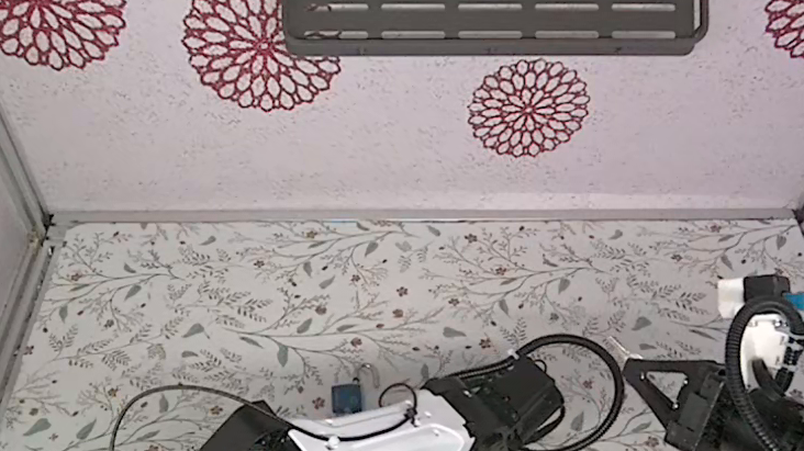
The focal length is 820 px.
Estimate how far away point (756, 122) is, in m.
1.162
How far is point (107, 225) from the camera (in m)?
1.232
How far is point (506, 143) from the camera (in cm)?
119.7
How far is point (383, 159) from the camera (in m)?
1.217
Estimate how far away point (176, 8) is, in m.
1.011
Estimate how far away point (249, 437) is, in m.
0.547
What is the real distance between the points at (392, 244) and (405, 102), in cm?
20.7
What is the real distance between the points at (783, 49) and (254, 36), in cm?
69.3
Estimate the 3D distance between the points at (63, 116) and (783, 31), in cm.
97.0
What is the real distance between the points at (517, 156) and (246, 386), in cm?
52.0
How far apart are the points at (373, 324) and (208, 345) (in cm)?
22.3
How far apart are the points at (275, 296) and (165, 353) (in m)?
0.167
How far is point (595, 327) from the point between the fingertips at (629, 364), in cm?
41.1
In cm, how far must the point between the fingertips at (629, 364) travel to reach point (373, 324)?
46.5
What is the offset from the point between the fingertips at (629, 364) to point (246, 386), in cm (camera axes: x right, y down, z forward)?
-39.2, 5.8, 34.1
